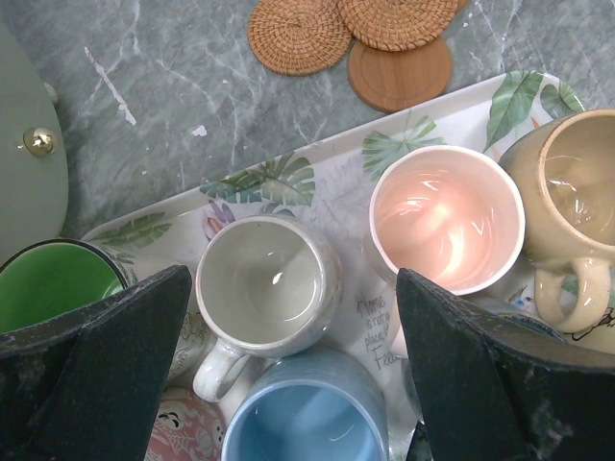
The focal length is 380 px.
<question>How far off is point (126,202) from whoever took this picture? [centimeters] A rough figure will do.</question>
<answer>34 centimeters</answer>
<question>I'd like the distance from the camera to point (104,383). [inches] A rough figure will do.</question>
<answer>4 inches</answer>
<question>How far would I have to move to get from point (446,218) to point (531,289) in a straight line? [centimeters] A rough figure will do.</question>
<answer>8 centimeters</answer>
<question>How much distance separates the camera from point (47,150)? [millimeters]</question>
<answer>297 millimeters</answer>
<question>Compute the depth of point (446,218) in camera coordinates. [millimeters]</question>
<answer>284 millimeters</answer>
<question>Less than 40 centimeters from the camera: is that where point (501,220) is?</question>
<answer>yes</answer>
